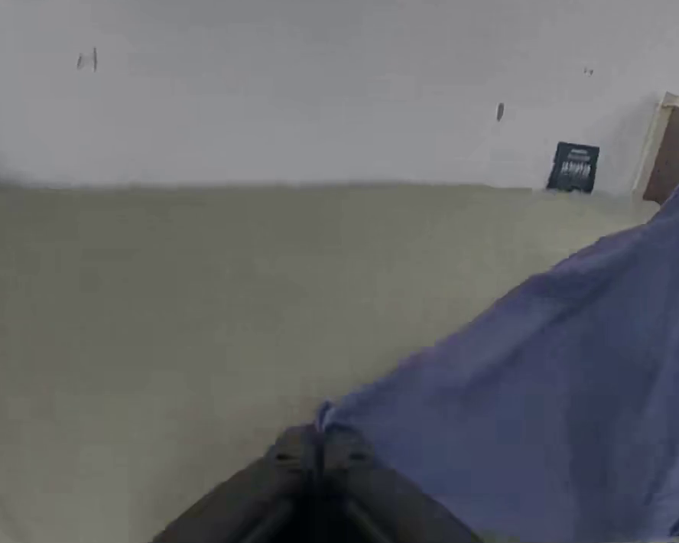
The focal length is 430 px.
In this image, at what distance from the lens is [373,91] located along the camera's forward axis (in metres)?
0.913

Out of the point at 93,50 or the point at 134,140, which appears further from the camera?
the point at 134,140

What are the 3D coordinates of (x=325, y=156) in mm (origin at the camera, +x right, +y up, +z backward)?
(-32, 265, -977)

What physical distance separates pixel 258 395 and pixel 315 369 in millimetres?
72

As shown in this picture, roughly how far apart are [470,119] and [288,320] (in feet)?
2.432

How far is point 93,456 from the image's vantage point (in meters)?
0.341

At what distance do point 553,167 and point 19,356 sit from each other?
1286 millimetres

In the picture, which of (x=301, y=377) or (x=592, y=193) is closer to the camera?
(x=301, y=377)

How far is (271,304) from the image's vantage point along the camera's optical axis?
56.7cm

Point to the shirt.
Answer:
[583, 394]

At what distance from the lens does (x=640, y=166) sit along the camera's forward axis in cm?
116.1

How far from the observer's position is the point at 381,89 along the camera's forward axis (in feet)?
3.000

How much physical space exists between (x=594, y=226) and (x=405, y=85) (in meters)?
0.556

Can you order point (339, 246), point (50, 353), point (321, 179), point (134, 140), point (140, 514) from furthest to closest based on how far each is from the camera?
point (321, 179) → point (134, 140) → point (339, 246) → point (50, 353) → point (140, 514)

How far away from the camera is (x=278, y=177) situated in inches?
38.53

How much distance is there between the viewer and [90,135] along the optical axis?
823 millimetres

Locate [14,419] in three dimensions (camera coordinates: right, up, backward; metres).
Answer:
(-0.332, -0.157, -0.348)

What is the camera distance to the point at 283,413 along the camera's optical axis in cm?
42.2
